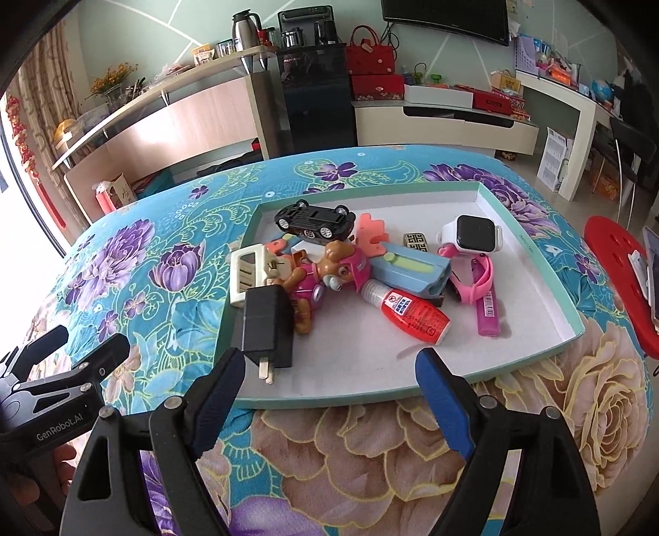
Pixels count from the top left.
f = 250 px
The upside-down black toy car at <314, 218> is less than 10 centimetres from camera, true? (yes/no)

No.

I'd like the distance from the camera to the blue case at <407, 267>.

19.1 centimetres.

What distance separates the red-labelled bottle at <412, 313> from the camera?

17.5 centimetres.

